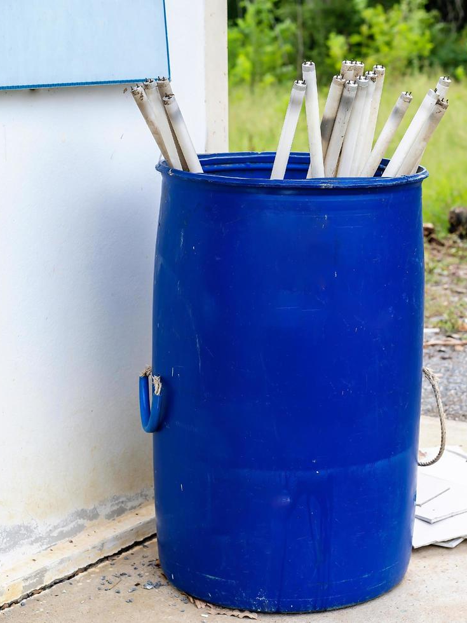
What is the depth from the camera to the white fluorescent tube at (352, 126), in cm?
255.9
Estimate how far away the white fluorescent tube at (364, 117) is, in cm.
259.6
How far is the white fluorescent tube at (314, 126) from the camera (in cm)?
247.9
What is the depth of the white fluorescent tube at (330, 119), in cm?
257.0
